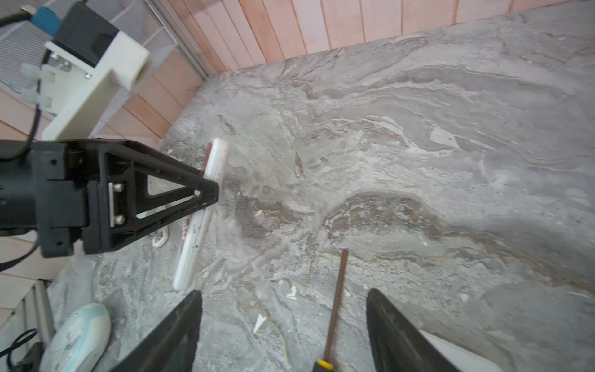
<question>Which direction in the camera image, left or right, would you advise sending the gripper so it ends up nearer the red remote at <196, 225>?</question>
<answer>Left.</answer>
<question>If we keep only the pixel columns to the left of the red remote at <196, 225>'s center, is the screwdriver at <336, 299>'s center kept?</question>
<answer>No.</answer>
